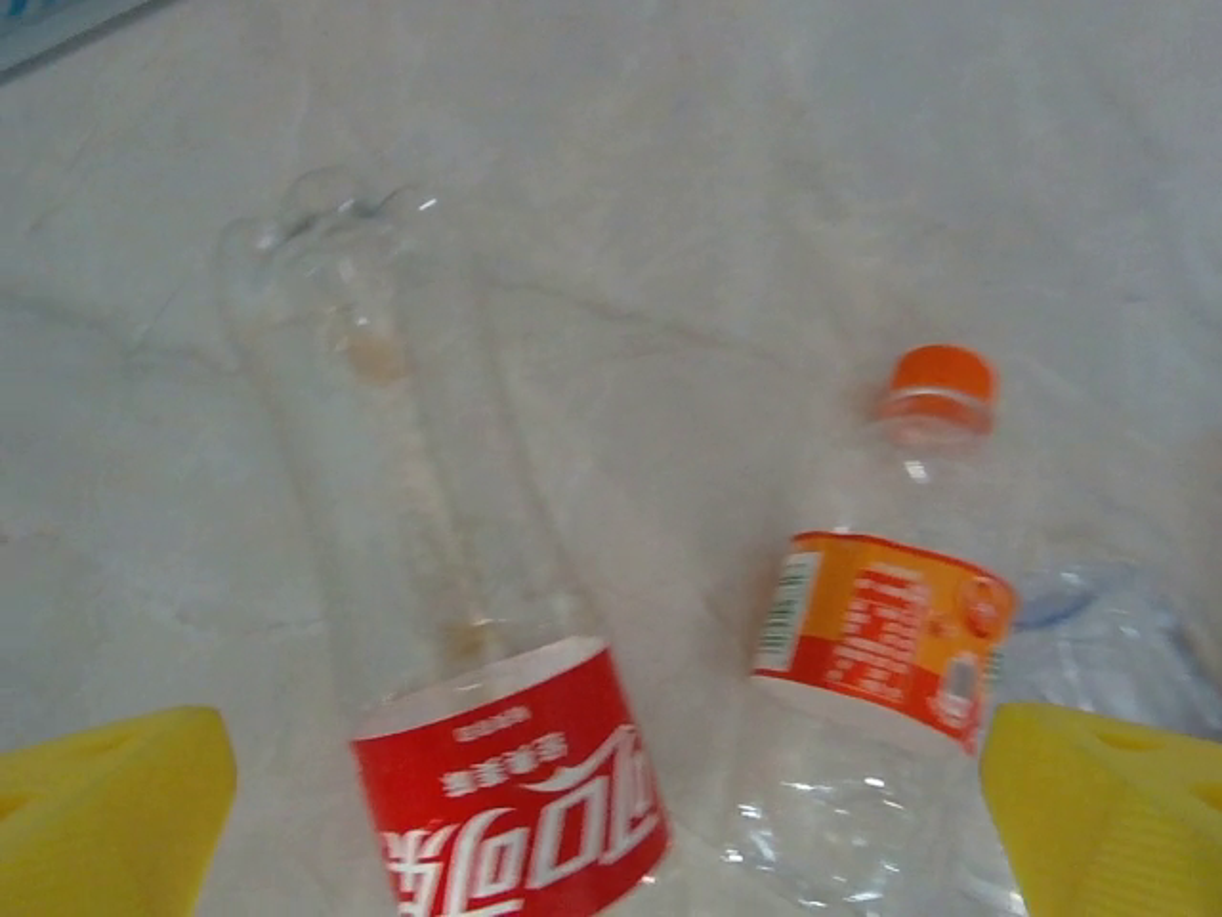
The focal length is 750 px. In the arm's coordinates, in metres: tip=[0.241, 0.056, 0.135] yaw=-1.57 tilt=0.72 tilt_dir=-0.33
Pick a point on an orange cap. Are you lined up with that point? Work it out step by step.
Orange cap: pixel (940, 381)
Where the gripper would land if it went straight down: (525, 701)
Offset right in the image ~ 0.126 m
Offset up in the image ~ 0.084 m
Image right, in the arm's axes = (cos(yaw), sin(yaw)) = (cos(-1.57), sin(-1.57)) = (0.001, -1.000)
Image up, in the arm's axes = (-sin(yaw), cos(yaw)) = (1.000, 0.001)
Move = offset right * image right + offset up * image up = 0.126 * (0.001, -1.000) + 0.084 * (1.000, 0.001) = (0.084, -0.126) m
Target = tip + move = (0.241, 0.056) + (0.084, -0.126) = (0.325, -0.070) m
Distance to move = sqrt(0.084**2 + (-0.126)**2) = 0.151 m
Lined up (within 0.02 m)? 0.151 >= 0.02, so no
